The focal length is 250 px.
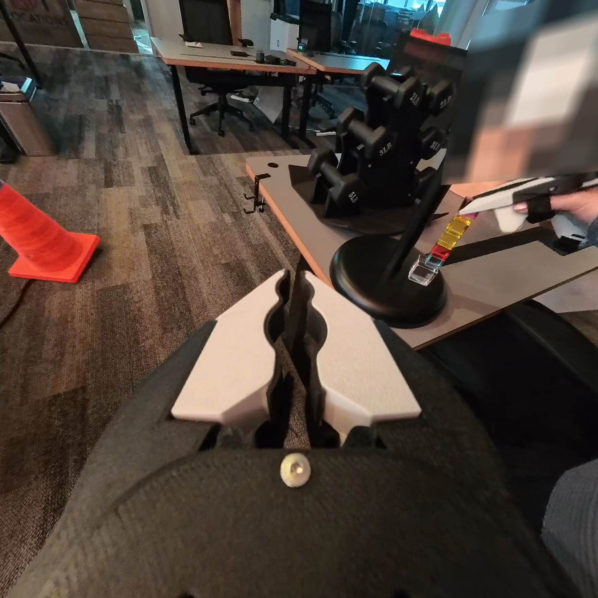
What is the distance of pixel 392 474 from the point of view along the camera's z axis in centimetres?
4.9

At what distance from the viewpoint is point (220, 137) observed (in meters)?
2.584

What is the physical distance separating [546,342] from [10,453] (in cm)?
149.1

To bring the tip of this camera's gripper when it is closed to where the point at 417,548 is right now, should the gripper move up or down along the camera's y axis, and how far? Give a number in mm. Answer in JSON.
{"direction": "down", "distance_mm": 56}

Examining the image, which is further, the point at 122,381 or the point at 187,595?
the point at 122,381

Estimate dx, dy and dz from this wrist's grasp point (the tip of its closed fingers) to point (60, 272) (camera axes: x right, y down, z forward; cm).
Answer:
(-117.0, -11.7, 107.9)

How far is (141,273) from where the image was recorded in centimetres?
133.9

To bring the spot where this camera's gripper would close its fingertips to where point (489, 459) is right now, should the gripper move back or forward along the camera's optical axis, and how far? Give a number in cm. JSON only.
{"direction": "back", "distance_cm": 9.7}

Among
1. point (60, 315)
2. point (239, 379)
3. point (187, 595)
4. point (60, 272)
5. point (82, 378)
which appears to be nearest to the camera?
point (187, 595)

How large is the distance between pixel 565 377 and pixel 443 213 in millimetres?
456

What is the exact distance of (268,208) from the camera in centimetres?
188.0

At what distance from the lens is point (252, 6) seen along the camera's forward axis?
14.549ft

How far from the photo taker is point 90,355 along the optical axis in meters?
1.033

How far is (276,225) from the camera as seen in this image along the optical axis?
1770 millimetres

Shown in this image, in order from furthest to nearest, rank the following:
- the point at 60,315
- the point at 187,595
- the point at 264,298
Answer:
the point at 60,315, the point at 264,298, the point at 187,595

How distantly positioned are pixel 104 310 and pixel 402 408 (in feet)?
4.764

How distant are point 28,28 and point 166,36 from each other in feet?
6.300

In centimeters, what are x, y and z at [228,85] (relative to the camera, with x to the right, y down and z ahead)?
(-63.7, -192.2, 225.6)

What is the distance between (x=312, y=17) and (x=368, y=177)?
3.952 meters

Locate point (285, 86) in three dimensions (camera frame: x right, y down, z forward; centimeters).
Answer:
(-12.2, -191.0, 225.1)

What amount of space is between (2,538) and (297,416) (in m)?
0.890

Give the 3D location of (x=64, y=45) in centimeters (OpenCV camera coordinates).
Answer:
(-374.5, -403.2, 399.8)

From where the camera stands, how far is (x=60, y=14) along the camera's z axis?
377.0 cm

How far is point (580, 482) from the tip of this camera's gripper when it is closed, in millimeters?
449

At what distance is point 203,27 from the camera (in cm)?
237.4

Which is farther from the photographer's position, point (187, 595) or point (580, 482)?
point (580, 482)

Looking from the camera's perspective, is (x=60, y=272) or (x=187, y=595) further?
(x=60, y=272)
